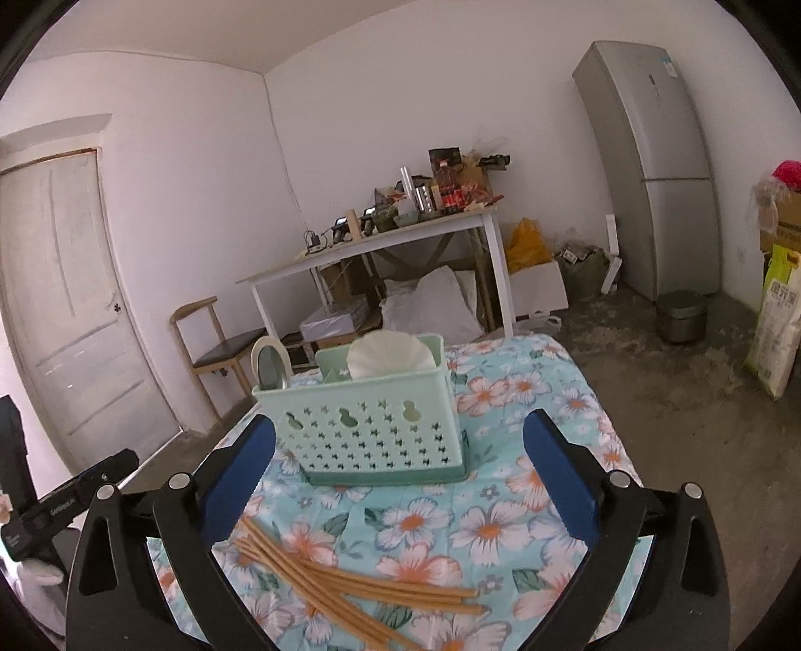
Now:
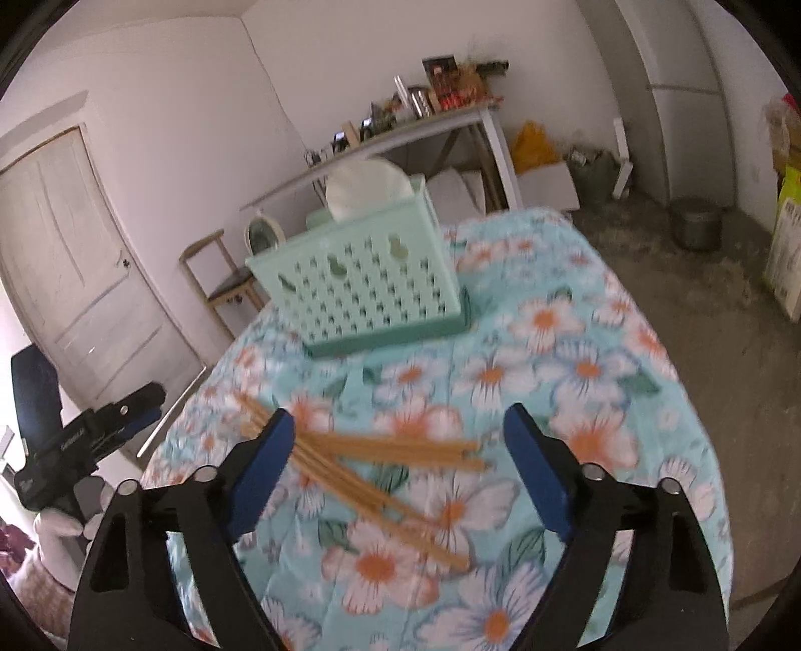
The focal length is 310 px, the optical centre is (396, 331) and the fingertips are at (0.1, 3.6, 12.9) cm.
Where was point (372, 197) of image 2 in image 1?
[392, 364]
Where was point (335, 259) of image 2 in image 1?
[347, 412]
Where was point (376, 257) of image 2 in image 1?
[389, 416]
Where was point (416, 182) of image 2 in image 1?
[438, 353]
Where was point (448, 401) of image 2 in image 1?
[448, 552]
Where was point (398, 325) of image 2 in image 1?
[401, 469]
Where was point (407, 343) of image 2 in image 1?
[408, 485]
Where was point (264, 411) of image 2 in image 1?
[262, 533]
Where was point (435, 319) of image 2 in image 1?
[437, 468]
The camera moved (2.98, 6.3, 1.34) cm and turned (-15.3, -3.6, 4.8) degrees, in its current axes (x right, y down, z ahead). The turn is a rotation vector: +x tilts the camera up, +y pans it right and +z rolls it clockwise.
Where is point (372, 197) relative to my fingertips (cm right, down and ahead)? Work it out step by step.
Same point in image 1: (392, 364)
Lens distortion: too large to triangulate
Estimated depth ≈ 21.6 cm
Right of the camera ≈ -1.8 cm
Down from the camera ≈ -10.1 cm
Offset = (right, down, depth) − fingertips = (-1.8, -10.1, 21.6) − (0.1, 3.6, 12.9) = (-1.9, -13.7, 8.7) cm
Between the fingers? no
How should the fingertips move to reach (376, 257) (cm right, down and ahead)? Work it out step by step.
Same point in image 1: (389, 416)
Lens distortion: small
Without the rotation = (389, 416) rotated by (15.3, 3.6, -4.8) degrees = (412, 331)
Parallax in y = 331 − 257 = 74 px
Pixels from centre = 331 − 331 = 0 px
Depth = (focal length × move down − pixels from centre × move ahead) ÷ parallax = (310 × 6.3 − 0 × 1.34) ÷ 74 = (1953 − 0) ÷ 74 = 1953 ÷ 74 = 26.4 cm
Right of the camera = (x − centre x) × depth ÷ focal length = (376 − 396) × 26.4 ÷ 310 = -1.7 cm
Down from the camera = (y − centre y) × depth ÷ focal length = (257 − 331) × 26.4 ÷ 310 = -6.3 cm
Offset = (right, down, depth) − fingertips = (-1.7, -6.3, 26.4) − (0.1, 3.6, 12.9) = (-1.8, -9.9, 13.5) cm
Between the fingers? no
